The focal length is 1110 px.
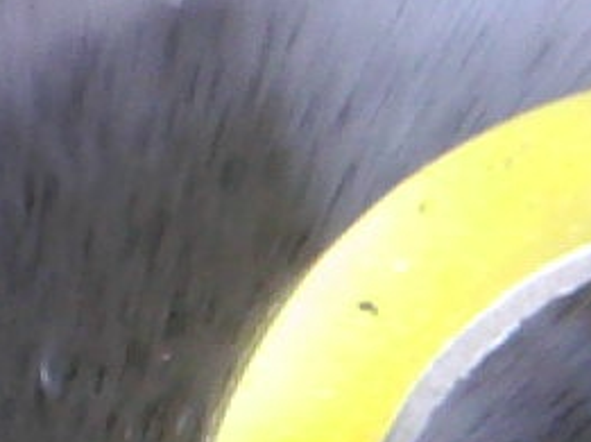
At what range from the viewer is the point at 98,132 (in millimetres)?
184

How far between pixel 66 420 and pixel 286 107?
63 millimetres

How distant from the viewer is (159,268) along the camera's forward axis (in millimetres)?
183

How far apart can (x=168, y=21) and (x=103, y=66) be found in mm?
13

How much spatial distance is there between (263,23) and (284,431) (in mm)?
106

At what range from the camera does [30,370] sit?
0.18 m

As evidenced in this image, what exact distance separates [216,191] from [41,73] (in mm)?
34

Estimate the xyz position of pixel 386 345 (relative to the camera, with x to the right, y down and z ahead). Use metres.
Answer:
(0.008, 0.011, 0.096)

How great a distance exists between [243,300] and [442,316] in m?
0.09

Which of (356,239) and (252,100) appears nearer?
(356,239)

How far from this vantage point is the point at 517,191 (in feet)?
0.32

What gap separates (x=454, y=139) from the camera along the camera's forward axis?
7.41 inches

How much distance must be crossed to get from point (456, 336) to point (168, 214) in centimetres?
9.5

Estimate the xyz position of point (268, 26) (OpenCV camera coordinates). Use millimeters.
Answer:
(-5, -33, 188)

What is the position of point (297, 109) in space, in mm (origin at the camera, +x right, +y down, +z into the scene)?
(0, -19, 187)

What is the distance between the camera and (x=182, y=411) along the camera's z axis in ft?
0.59

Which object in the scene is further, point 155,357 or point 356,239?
point 155,357

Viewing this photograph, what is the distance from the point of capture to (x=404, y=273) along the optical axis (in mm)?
97

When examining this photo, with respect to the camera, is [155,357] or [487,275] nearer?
[487,275]

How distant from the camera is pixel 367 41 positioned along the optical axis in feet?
0.62

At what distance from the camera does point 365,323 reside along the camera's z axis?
0.316ft
